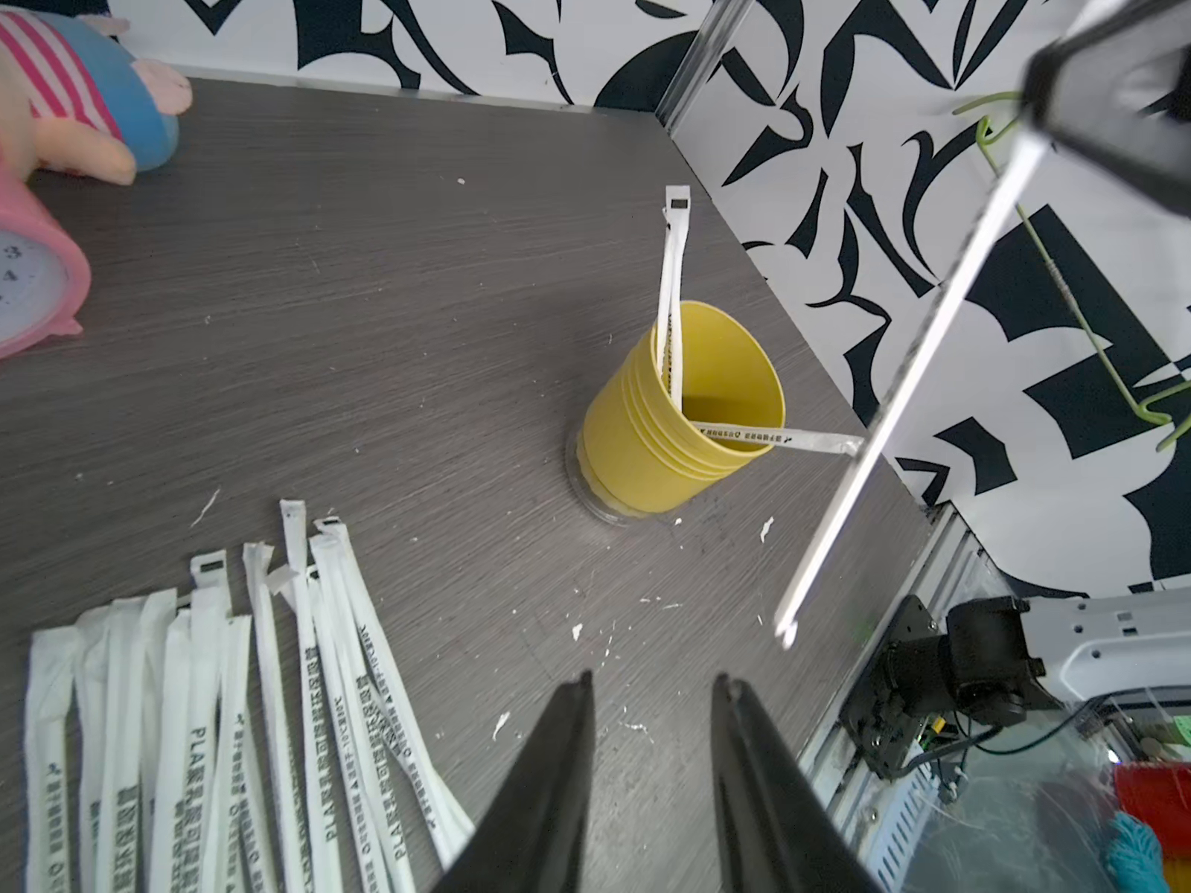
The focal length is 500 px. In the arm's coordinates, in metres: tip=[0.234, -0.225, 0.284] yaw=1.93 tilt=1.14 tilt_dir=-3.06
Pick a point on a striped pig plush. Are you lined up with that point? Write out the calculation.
Striped pig plush: at (63, 83)
Spot straight below the gripper: (413, 761)
Error right in the picture ≈ -0.269 m
Error up in the picture ≈ 0.294 m
Picture right, in the arm's axes = (cos(yaw), sin(yaw)) = (cos(1.93), sin(1.93)) = (-0.352, 0.936)
Picture up, in the arm's axes = (-sin(yaw), cos(yaw)) = (-0.936, -0.352)
Move = error right × picture right + error up × picture up = -0.269 × (-0.352, 0.936) + 0.294 × (-0.936, -0.352) = (-0.180, -0.355) m
Target = tip + move = (0.234, -0.225) + (-0.180, -0.355) = (0.054, -0.580) m
Distance to move = √((-0.180)² + (-0.355)²) = 0.398 m
Lined up (within 0.02 m)? 0.398 ≥ 0.02, so no
